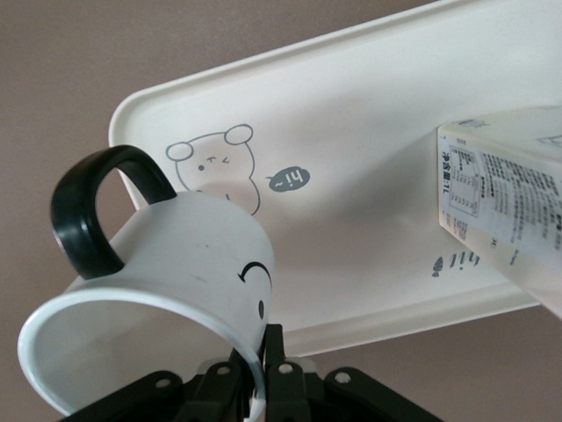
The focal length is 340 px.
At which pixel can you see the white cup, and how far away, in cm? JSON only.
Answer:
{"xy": [168, 263], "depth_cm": 12.7}

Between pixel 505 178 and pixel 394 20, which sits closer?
pixel 505 178

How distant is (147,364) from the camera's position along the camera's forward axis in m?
0.174

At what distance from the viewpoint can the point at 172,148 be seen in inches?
8.77

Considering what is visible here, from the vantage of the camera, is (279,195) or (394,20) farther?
(279,195)

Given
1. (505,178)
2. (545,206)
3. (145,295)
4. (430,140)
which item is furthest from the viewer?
(430,140)

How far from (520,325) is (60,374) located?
1.041ft

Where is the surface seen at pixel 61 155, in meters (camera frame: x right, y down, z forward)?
(-0.149, -0.040, 0.227)

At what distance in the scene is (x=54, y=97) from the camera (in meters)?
0.214

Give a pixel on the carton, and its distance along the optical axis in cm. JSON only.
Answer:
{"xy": [506, 203], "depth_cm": 17.3}

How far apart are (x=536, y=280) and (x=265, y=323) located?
12.8 centimetres

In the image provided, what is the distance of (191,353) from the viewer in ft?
0.602

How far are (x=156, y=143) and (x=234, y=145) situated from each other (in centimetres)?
5.1

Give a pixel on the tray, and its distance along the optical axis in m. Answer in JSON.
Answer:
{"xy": [351, 133], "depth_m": 0.220}

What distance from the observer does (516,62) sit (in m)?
0.205

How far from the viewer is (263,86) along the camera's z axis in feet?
0.688

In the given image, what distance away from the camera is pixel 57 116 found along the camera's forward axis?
0.218 m

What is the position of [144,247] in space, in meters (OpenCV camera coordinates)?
(-0.054, 0.013, 0.132)

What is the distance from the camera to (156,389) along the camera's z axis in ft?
0.345

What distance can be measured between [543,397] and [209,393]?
0.342 m
